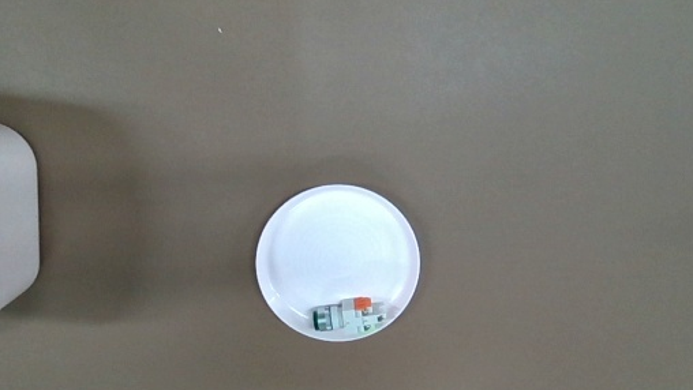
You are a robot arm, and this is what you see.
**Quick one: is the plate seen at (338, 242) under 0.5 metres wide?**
yes

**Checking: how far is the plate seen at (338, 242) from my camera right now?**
about 61 centimetres

